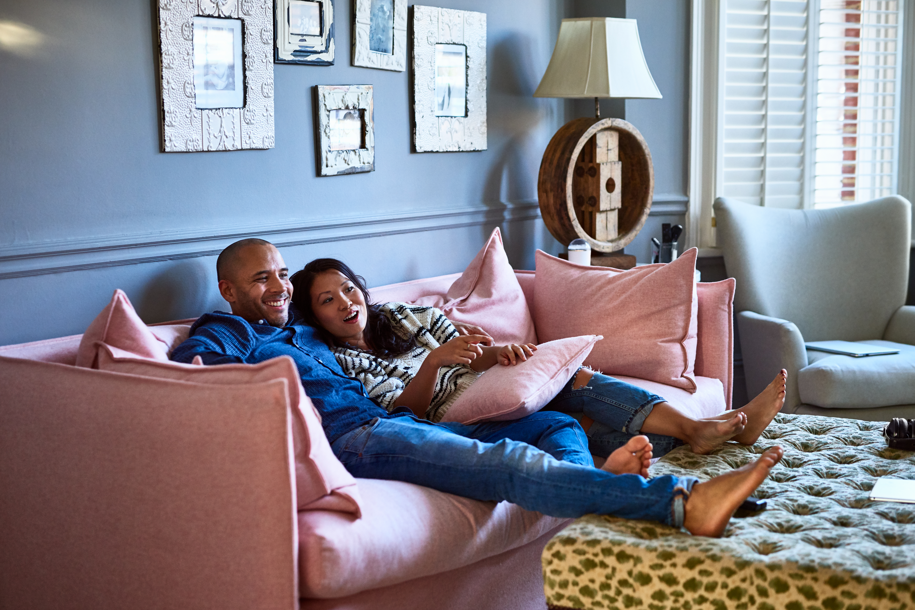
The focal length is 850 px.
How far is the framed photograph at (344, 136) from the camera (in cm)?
275.0
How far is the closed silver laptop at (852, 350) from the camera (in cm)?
320.9
